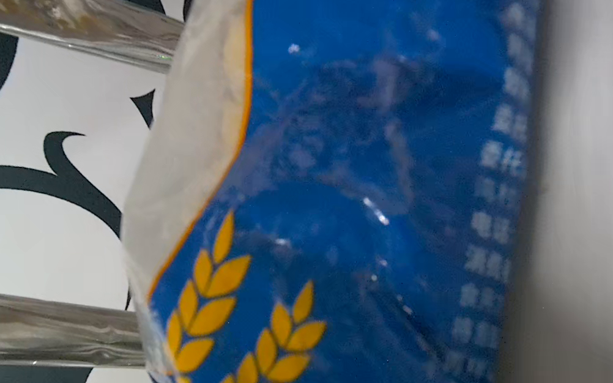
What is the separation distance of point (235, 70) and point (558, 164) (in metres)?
0.065

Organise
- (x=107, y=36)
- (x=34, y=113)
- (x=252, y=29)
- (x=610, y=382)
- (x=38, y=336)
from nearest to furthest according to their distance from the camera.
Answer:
1. (x=610, y=382)
2. (x=252, y=29)
3. (x=38, y=336)
4. (x=107, y=36)
5. (x=34, y=113)

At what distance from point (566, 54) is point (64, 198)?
42.2cm

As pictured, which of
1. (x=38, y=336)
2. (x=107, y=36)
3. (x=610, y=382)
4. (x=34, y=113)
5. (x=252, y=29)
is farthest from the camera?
(x=34, y=113)

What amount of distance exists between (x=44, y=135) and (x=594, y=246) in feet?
1.409

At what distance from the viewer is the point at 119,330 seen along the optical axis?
20.9 cm

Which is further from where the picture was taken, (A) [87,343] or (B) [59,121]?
(B) [59,121]

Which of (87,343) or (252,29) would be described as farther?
(87,343)

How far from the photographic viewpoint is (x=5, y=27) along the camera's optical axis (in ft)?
0.789

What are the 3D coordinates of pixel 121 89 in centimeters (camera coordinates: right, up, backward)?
(-16.3, 8.1, -39.5)

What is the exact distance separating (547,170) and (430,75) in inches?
0.93

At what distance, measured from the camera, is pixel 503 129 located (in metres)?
0.065

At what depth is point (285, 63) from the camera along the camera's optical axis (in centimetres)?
8.1

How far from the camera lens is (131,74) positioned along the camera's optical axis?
0.396 metres

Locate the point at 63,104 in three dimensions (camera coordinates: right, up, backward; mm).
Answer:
(-208, 67, -388)

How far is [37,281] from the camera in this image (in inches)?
15.67

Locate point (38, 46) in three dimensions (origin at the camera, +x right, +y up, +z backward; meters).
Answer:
(-0.220, 0.108, -0.378)

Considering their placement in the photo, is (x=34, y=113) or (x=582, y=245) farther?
(x=34, y=113)

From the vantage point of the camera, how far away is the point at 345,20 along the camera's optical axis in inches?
2.92

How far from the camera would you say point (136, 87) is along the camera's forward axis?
39.8 centimetres

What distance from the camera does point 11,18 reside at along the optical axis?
239 millimetres

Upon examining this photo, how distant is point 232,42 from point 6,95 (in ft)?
1.204
